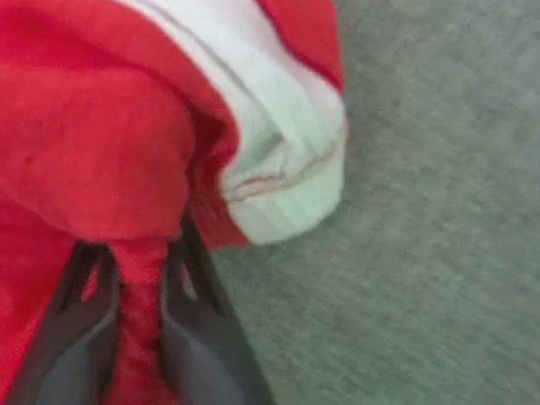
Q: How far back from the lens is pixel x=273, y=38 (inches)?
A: 4.0
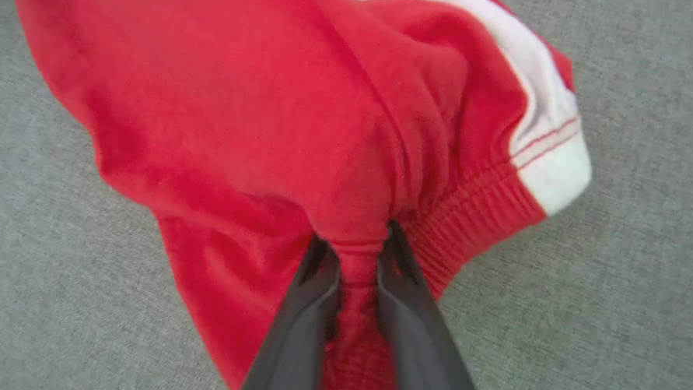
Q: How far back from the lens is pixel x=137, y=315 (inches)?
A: 6.5
